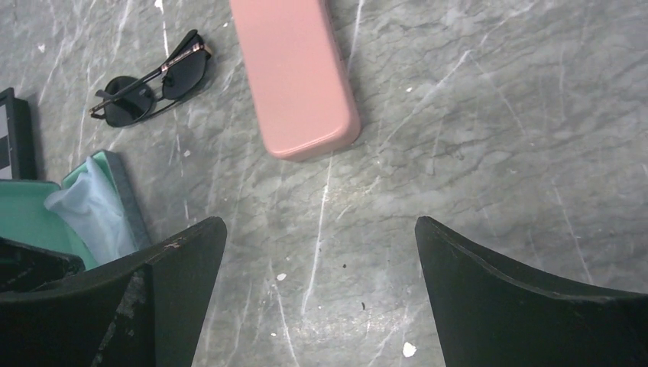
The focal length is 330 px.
Q: How far am I from the pink case at x=302, y=95, measured at the fingertips?
A: 11.5 centimeters
Q: State the distance between the gripper fingertips and the light blue cloth at x=86, y=204.
A: 28.8 centimeters
